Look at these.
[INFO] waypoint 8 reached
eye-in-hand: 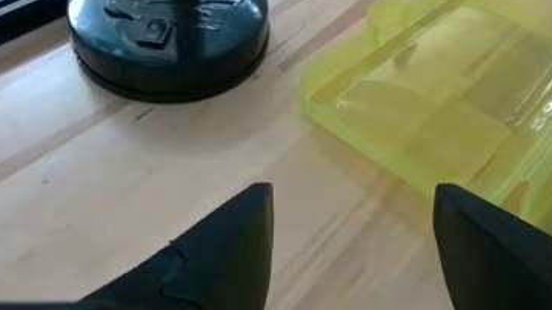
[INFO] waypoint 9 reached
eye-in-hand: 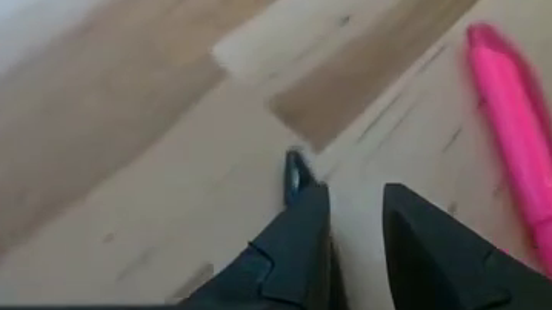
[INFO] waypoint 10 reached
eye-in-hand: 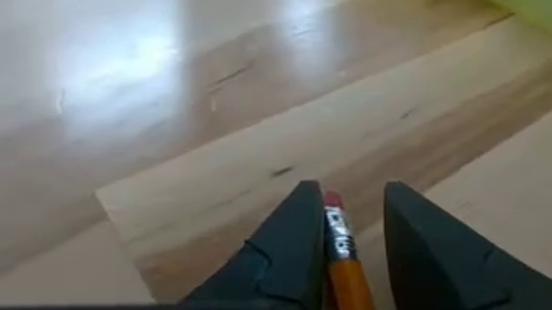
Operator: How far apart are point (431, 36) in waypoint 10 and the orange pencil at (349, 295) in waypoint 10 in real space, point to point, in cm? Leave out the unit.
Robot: 9.1
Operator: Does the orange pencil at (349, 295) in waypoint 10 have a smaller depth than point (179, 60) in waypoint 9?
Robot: Yes.
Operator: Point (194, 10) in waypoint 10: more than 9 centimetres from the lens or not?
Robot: Yes.
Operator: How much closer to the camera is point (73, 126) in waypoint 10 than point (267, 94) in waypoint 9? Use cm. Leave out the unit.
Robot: 2.9
